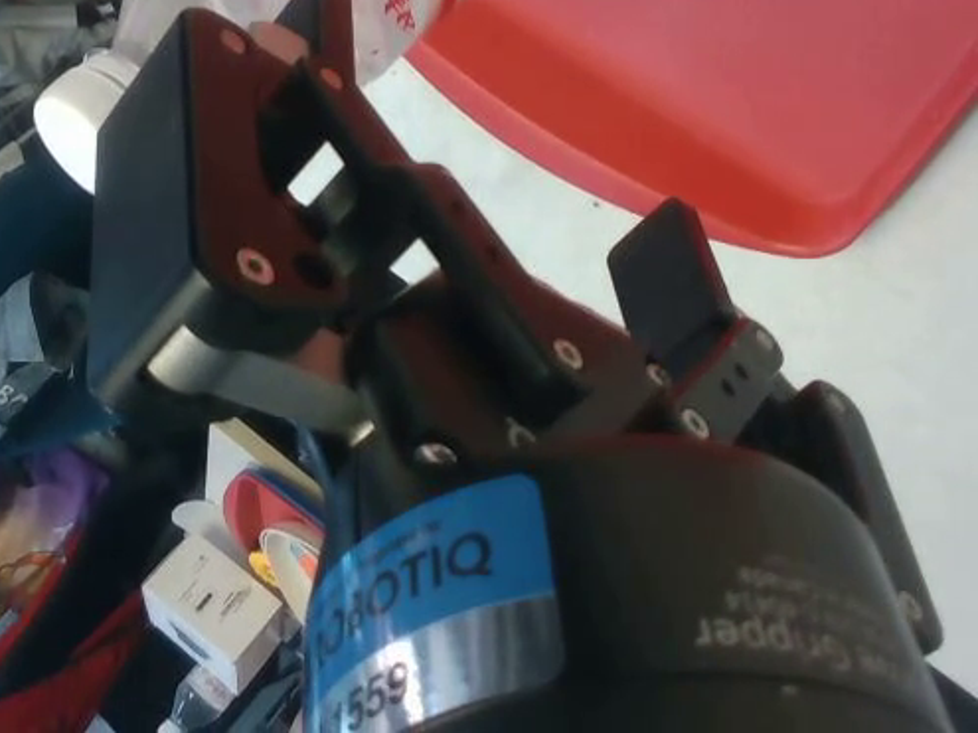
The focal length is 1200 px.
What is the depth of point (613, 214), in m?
0.54
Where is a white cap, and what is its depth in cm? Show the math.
Location: (76, 105)
Opposite edges: (59, 163), (100, 52)
Span in the image = √((100 - 59)² + (163 - 52)²) = 118 px
Real span ≈ 2.8 cm
Depth = focal length · real span / span in the image = 1200 · 2.8 / 118 = 28.5 cm
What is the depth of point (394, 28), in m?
0.30
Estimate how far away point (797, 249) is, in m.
0.45
